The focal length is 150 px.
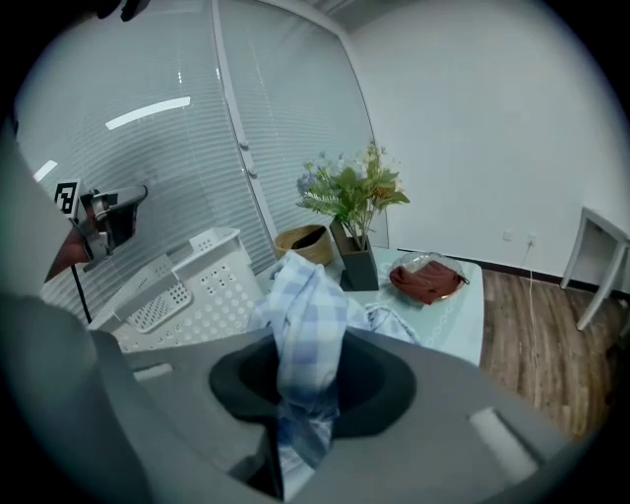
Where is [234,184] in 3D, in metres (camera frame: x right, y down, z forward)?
(-0.290, -0.240, 0.472)

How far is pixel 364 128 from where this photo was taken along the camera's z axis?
93.9 centimetres

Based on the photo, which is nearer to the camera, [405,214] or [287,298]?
[287,298]

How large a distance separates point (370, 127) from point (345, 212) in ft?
4.104

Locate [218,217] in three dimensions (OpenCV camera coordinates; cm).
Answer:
(-33.9, -11.9, 45.9)

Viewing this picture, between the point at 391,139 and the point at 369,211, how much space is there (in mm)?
1234

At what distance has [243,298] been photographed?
0.191 meters

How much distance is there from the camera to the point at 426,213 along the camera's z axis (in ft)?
3.754

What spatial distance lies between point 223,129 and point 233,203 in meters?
0.281

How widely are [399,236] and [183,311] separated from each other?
161.4 cm

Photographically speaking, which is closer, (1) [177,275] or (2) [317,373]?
(2) [317,373]

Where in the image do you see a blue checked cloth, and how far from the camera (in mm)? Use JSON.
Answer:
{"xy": [305, 300], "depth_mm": 86}

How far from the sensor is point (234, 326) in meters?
0.185

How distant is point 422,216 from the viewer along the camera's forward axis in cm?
117.4

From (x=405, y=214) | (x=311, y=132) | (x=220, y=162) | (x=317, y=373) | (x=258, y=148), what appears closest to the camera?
(x=317, y=373)

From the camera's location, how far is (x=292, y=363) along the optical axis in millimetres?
69

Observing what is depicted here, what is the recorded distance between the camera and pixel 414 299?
0.263 meters

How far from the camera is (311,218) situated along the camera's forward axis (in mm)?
724
